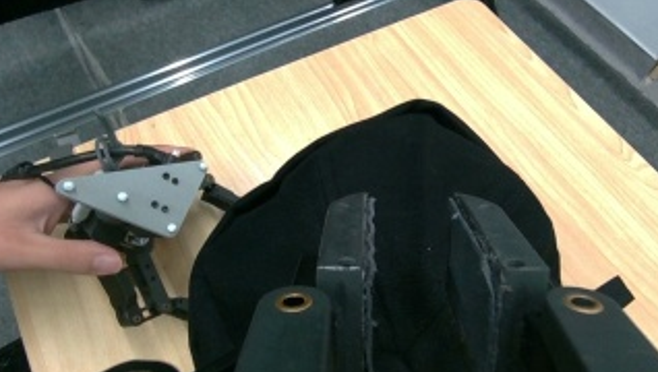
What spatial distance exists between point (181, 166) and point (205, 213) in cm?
12.4

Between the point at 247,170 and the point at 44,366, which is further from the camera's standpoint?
the point at 247,170

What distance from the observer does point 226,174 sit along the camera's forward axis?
455 mm

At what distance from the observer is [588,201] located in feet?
1.43

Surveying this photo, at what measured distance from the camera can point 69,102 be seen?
1280 mm

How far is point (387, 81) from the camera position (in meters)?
0.52

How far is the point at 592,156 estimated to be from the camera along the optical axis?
466 millimetres

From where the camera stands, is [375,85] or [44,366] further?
[375,85]

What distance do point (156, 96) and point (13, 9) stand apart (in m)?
0.43

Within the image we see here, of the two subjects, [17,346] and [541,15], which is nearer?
[17,346]

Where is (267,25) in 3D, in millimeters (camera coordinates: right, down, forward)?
(-187, -501, 1446)

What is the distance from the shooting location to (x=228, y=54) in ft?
4.53

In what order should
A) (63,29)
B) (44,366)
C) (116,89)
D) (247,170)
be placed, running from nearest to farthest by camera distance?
(44,366), (247,170), (116,89), (63,29)

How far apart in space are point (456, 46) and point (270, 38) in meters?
0.97

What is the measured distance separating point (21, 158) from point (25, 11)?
42.9 cm

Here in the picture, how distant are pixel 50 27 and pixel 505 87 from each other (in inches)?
55.96

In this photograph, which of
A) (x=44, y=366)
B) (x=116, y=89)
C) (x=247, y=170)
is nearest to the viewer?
(x=44, y=366)

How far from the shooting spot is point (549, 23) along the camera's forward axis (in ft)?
4.91

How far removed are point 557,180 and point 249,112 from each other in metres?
0.33

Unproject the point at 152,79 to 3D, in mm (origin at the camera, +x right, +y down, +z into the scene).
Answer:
(-493, -299, 1325)

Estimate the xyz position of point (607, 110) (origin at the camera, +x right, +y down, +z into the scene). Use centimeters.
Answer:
(84.9, -23.2, 130.3)

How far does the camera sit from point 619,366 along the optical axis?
51mm

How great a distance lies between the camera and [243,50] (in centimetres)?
138.8
